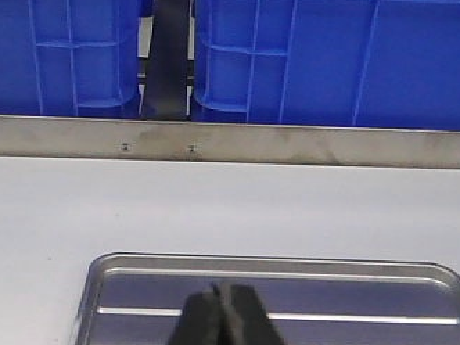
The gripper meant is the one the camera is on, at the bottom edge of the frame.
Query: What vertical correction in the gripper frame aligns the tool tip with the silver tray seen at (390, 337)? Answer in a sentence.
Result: Go 16.6 cm down.
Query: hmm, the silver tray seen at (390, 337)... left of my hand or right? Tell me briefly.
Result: Should be right.
